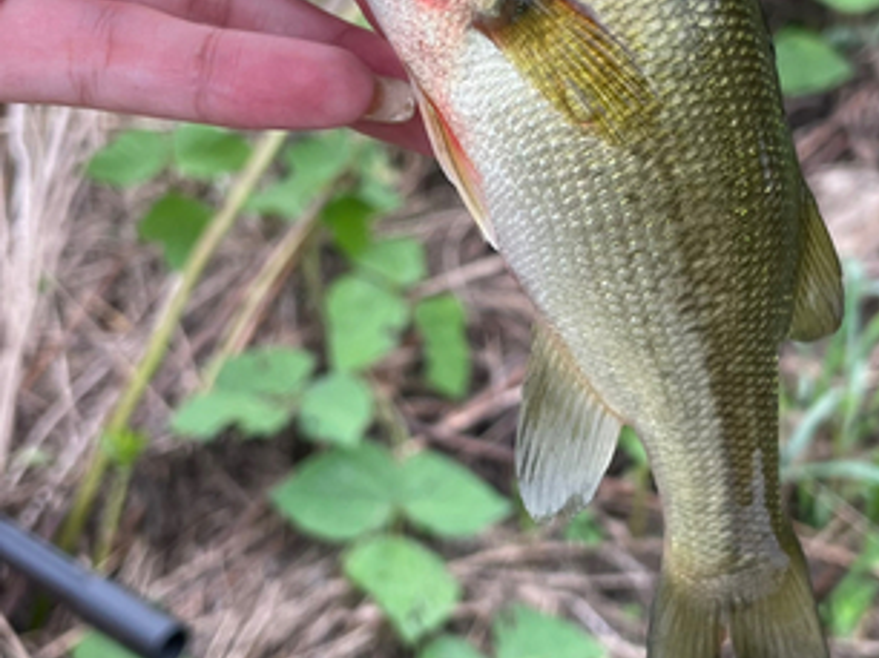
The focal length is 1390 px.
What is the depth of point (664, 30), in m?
0.25
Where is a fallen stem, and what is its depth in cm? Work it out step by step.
Pixel: (165, 331)
Endpoints: (58, 541), (268, 133)
Span in pixels = √((268 − 58)² + (541 − 133)²) = 459 px
True span ≈ 13.0 cm
Distance = focal length × true span / span in pixels = 1390 × 13.0 / 459 = 39.4 cm
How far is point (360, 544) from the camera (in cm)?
35.2
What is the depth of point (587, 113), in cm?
25.3
